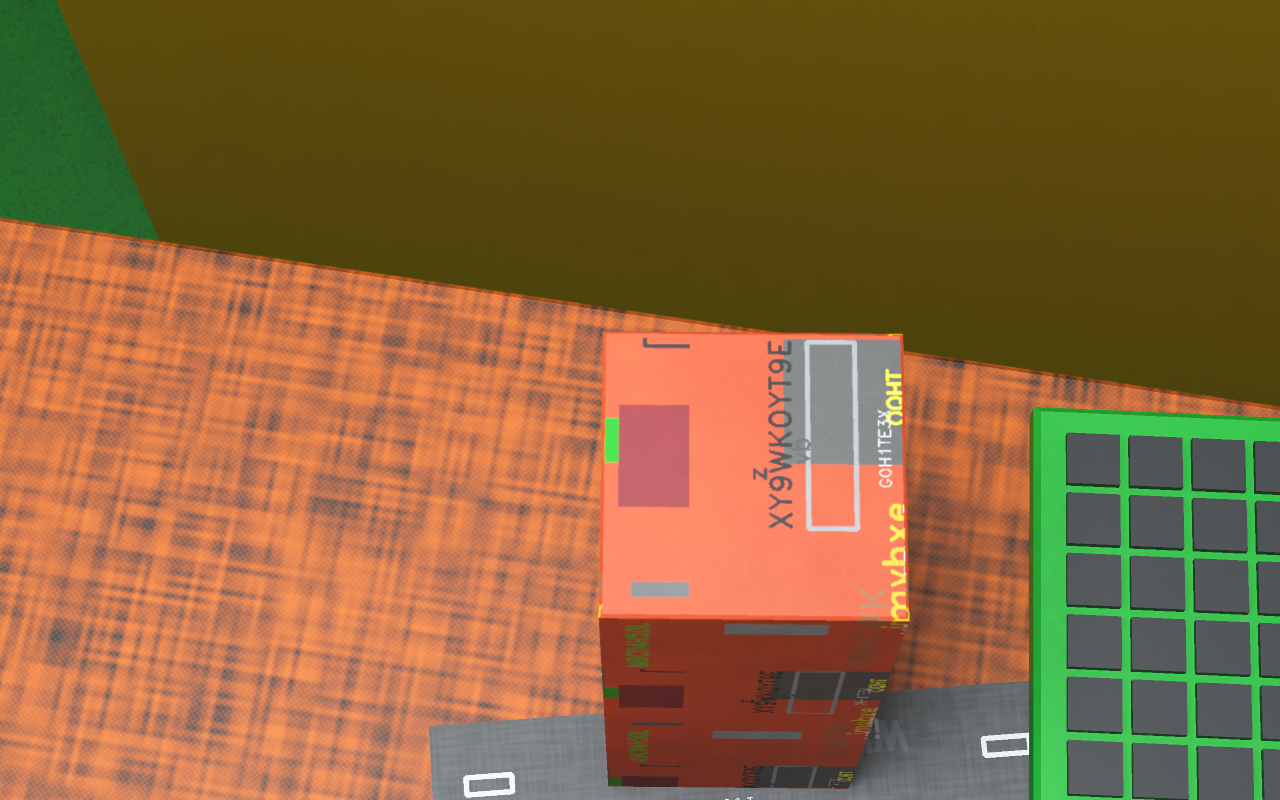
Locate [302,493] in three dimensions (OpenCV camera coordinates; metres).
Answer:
(-0.104, 0.029, 0.858)

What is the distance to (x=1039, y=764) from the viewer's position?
2.677 ft

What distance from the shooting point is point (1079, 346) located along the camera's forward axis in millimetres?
1397

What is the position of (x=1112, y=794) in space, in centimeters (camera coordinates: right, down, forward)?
(13.8, 11.5, 81.0)

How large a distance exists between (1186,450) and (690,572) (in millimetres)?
258

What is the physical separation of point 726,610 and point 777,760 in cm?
16.0

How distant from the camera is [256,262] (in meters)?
0.88

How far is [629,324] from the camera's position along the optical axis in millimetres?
877

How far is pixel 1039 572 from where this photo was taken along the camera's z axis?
2.740 feet

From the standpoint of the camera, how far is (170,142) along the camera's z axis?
1334 mm

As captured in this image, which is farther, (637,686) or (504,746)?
(504,746)

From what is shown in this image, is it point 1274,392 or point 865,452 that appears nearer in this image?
point 865,452

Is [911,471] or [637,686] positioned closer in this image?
[637,686]

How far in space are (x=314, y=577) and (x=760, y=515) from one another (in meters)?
0.24

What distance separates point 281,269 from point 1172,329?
1.981 ft

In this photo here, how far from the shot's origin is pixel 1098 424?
33.46 inches

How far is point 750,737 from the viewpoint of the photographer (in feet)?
2.49

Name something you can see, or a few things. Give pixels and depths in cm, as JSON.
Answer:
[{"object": "box", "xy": [749, 554], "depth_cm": 64.4}]
